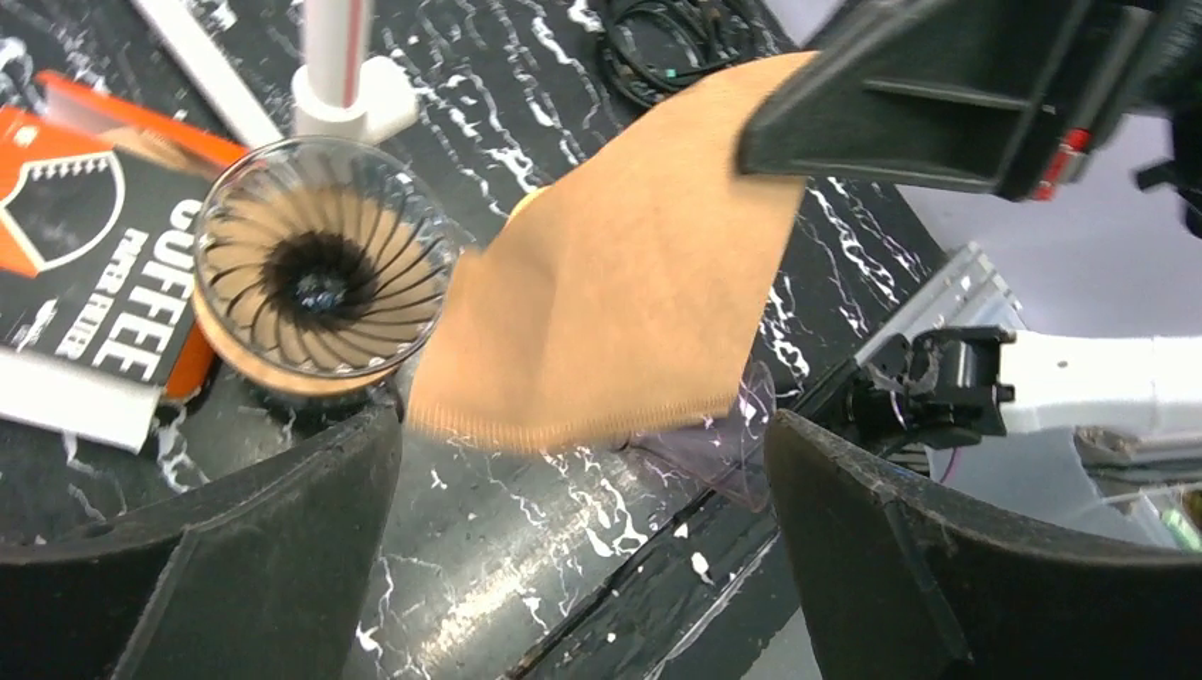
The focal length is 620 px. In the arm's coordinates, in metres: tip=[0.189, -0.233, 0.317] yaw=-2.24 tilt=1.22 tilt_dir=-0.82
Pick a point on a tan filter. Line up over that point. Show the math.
Tan filter: pixel (590, 346)
Going straight down, the gripper lands at: (564, 426)
Gap right in the picture ≈ 0.003 m
Gap up in the picture ≈ 0.019 m
Picture right, in the arm's axes = (cos(yaw), sin(yaw)) = (cos(-2.24), sin(-2.24)) = (-0.620, -0.784)
Picture up, in the arm's axes = (-sin(yaw), cos(yaw)) = (0.784, -0.620)
Move = gap right · picture right + gap up · picture up = 0.003 · (-0.620, -0.784) + 0.019 · (0.784, -0.620) = (0.013, -0.014) m
Target = tip + move = (0.189, -0.233) + (0.013, -0.014) = (0.202, -0.247) m
Length of the move = √(0.013² + (-0.014)²) = 0.019 m
Lined up before the move (within 0.02 m)? 0.019 < 0.02, so yes
